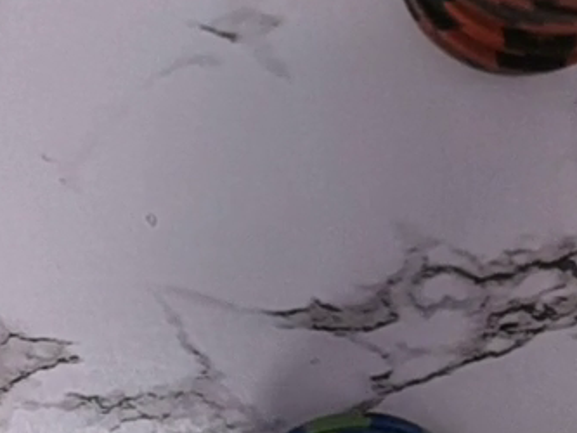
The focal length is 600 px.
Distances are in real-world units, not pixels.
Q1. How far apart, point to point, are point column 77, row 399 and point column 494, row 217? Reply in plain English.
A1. The straight-line distance between point column 77, row 399 and point column 494, row 217 is 3.4 inches.

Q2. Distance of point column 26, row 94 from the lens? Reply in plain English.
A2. From the lens, point column 26, row 94 is about 4.1 inches away.

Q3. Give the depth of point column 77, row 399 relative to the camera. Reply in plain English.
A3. Point column 77, row 399 sits 4.3 inches from the camera.

